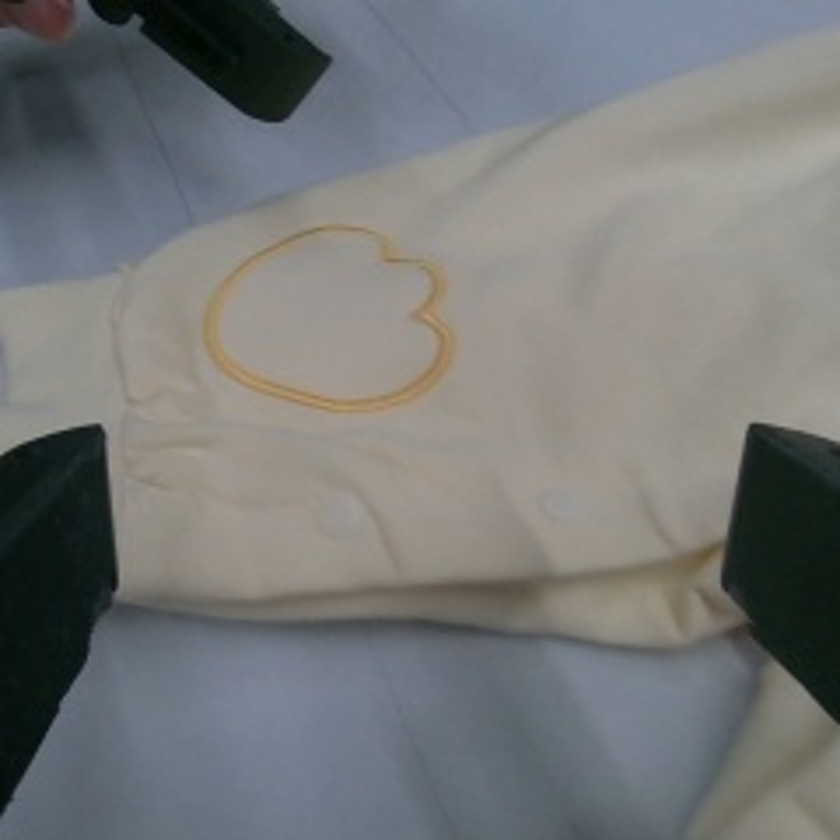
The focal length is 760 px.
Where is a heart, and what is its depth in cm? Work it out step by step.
Location: (330, 404)
Edge pixels: (208, 318), (439, 318)
Size in pixels = 439 - 208 = 231 px
Real size ≈ 5.4 cm
Distance = focal length · real size / size in pixels = 760 · 5.4 / 231 = 17.8 cm
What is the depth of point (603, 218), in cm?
19.5
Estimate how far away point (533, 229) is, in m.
0.19
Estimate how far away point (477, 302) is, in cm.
17.6
